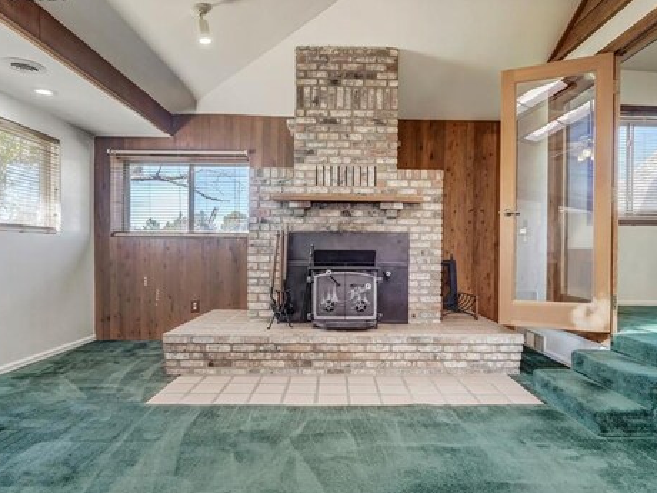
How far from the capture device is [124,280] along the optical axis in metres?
4.87

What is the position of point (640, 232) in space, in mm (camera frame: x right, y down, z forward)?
(3375, -152, 4395)

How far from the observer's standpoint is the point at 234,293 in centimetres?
485

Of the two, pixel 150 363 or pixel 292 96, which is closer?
pixel 150 363

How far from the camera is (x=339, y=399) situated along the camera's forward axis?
282cm

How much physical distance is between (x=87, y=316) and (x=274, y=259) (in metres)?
2.43

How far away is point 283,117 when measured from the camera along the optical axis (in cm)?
485

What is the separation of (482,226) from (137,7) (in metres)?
3.93

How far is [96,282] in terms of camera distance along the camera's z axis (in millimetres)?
4866

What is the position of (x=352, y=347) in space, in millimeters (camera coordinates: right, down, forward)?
(198, 826, 3406)

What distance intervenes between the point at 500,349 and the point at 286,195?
2.23 m

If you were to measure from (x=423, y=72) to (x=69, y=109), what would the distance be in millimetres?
3345

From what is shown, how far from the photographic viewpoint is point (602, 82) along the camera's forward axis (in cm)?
299

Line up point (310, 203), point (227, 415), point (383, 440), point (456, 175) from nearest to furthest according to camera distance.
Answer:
1. point (383, 440)
2. point (227, 415)
3. point (310, 203)
4. point (456, 175)

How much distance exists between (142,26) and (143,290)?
2.76 metres

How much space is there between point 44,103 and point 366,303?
131 inches

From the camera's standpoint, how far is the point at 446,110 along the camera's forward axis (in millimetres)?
4757

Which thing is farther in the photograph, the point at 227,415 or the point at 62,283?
the point at 62,283

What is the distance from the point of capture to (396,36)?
3.82 meters

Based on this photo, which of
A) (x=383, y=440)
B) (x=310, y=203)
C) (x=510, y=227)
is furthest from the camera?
(x=310, y=203)

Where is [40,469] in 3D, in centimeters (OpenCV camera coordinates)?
(-131, 102, 198)

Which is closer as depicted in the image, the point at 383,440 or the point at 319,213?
the point at 383,440

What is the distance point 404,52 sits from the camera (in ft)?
13.0
